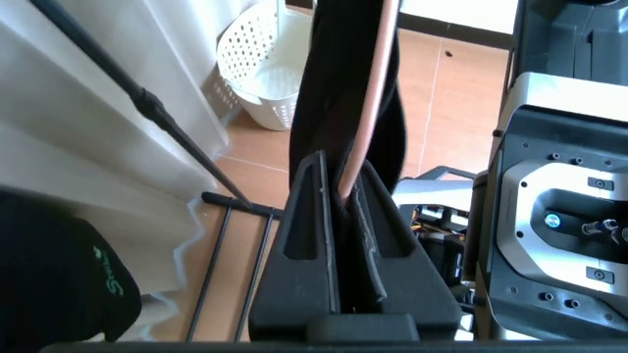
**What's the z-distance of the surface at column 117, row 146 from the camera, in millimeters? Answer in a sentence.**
From where the picture was taken, the surface at column 117, row 146 is about 677 millimeters away.

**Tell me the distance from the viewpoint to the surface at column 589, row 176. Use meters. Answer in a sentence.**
From where the picture was taken, the surface at column 589, row 176 is about 0.373 meters away.

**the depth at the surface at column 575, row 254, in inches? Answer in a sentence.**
Looking through the camera, the surface at column 575, row 254 is about 13.7 inches away.

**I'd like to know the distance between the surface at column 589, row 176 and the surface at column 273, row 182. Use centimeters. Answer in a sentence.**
The estimated distance from the surface at column 273, row 182 to the surface at column 589, row 176 is 104.8 centimeters.

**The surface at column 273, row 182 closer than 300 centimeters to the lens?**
Yes

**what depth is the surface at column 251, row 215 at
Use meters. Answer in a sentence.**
Looking through the camera, the surface at column 251, row 215 is about 1.255 meters away.

